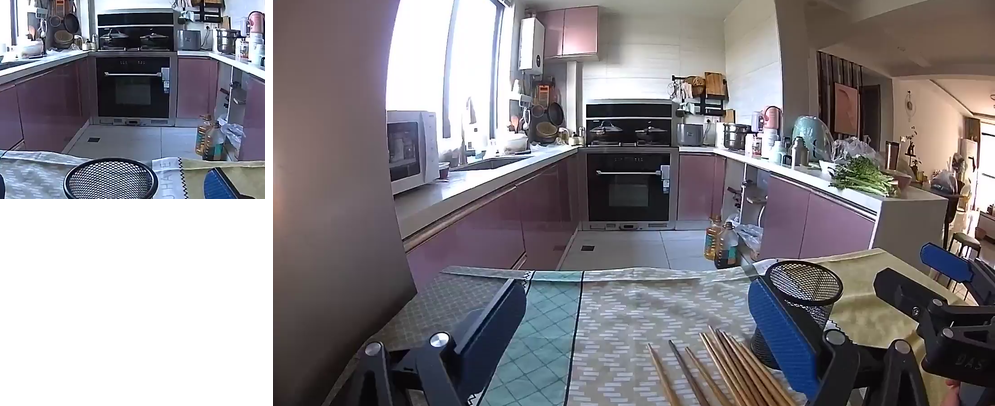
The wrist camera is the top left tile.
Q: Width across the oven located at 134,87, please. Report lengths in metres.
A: 0.83 meters
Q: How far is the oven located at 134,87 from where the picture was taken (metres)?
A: 2.53 meters
